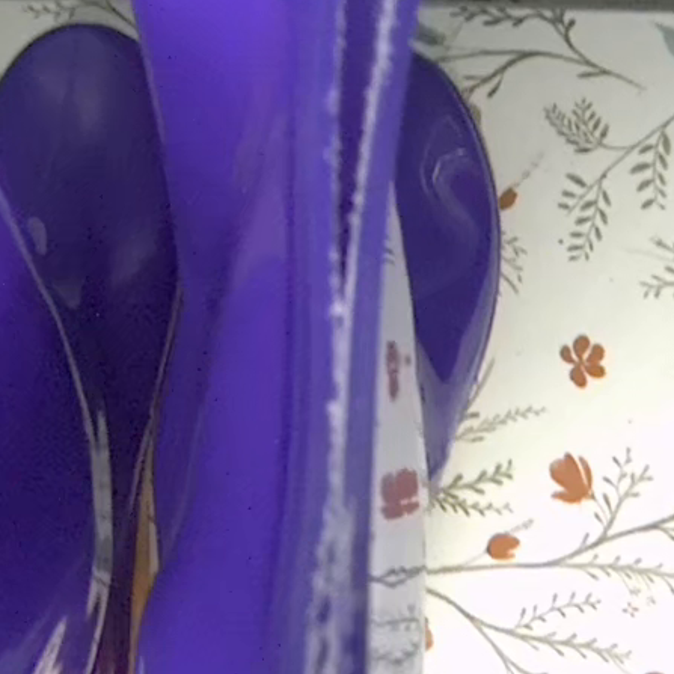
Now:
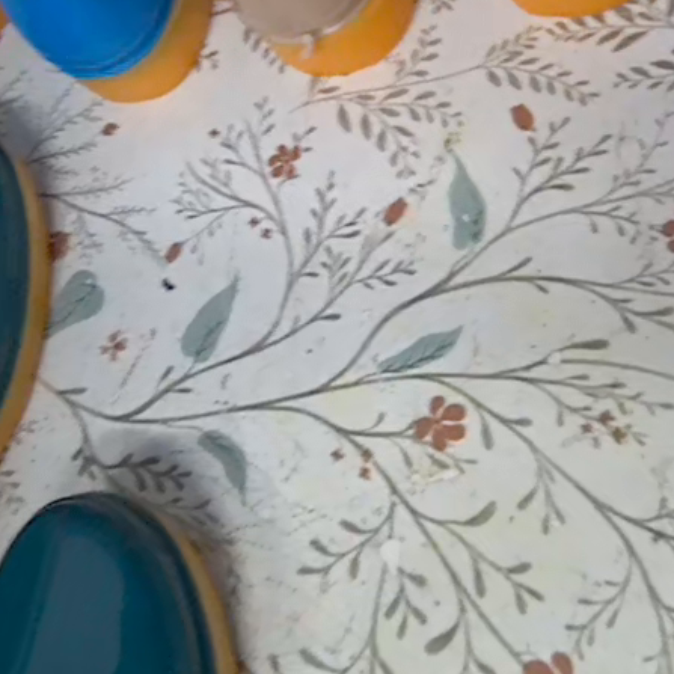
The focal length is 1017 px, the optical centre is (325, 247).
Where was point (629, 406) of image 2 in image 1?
out of view
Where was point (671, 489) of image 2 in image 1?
out of view
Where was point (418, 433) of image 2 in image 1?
out of view
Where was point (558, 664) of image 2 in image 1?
out of view
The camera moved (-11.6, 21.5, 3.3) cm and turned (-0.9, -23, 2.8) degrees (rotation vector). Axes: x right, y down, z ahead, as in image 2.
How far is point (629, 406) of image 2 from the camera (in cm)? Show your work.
Same point in image 1: out of view, so can't triangulate
Depth by eye ≈ 29.0 cm
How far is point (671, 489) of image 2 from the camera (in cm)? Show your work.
Same point in image 1: out of view, so can't triangulate
Depth by eye ≈ 27.9 cm
